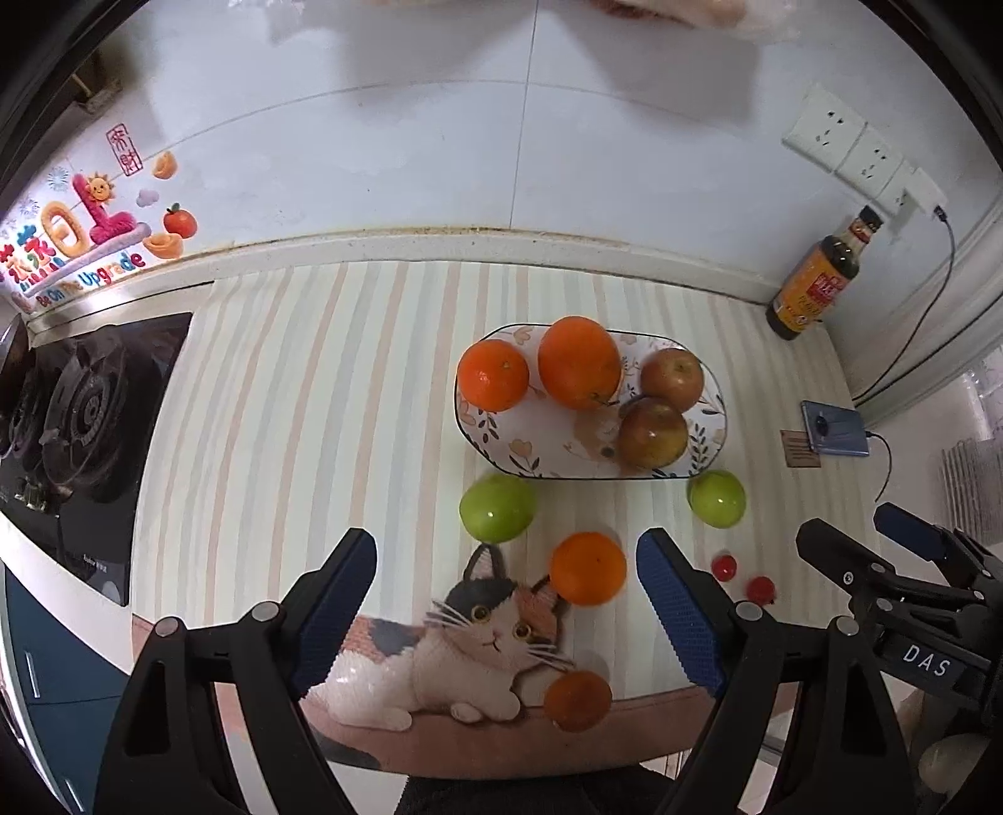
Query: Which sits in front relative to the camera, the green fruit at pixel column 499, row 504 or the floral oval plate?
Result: the green fruit
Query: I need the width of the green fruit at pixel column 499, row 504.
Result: 6.1 cm
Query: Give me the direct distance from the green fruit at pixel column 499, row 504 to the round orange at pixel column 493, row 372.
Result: 10.8 cm
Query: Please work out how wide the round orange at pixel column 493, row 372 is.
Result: 6.1 cm
